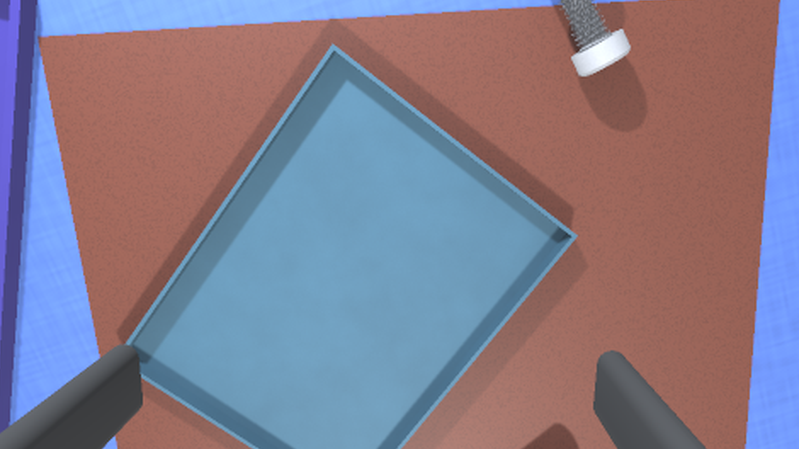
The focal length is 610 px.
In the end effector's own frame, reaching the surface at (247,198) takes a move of 92mm to the left, 14mm up and 239mm forward.
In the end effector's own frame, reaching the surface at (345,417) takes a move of 35mm to the left, 134mm down and 241mm forward.
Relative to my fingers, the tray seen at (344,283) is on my left.
